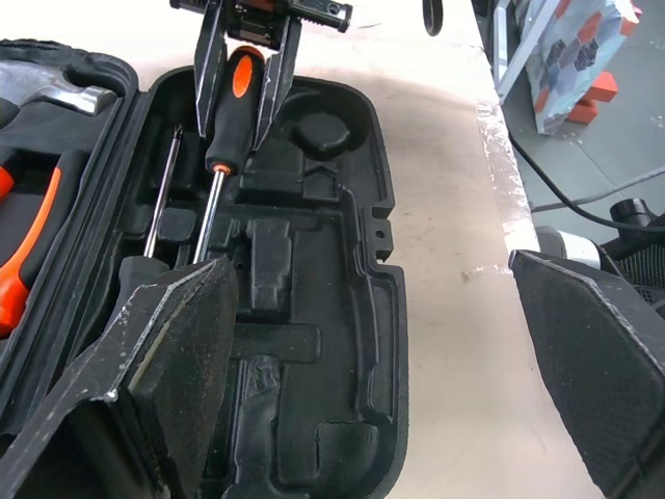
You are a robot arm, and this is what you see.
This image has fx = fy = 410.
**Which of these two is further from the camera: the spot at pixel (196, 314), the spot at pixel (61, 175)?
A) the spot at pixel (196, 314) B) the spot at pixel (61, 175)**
B) the spot at pixel (61, 175)

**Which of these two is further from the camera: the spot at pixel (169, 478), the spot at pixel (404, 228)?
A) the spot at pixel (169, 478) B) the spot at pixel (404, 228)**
B) the spot at pixel (404, 228)

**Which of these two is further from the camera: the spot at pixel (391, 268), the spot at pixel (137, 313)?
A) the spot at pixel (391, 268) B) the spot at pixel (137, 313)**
A) the spot at pixel (391, 268)

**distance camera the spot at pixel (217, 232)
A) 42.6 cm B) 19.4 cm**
B) 19.4 cm

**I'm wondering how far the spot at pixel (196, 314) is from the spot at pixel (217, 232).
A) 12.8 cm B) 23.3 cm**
A) 12.8 cm

